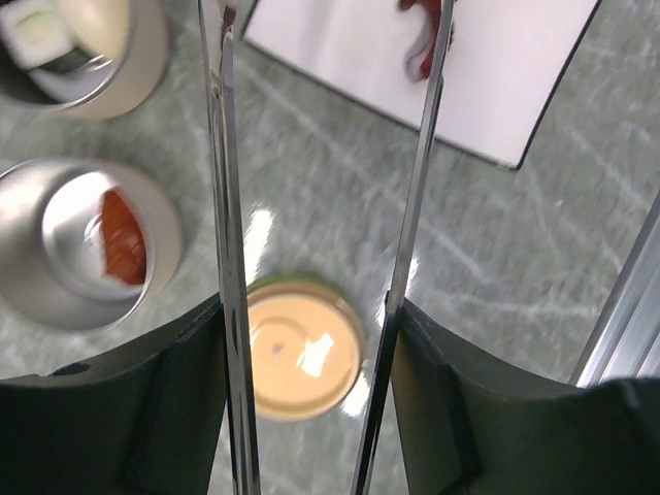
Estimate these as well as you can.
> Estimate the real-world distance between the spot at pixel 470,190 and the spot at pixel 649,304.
0.185 meters.
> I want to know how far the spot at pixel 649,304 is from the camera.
0.336 meters.
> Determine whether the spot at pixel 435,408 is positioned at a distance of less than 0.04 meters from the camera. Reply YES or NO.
NO.
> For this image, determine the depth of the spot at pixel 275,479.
0.363 meters.
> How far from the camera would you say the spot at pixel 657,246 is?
0.326 meters.
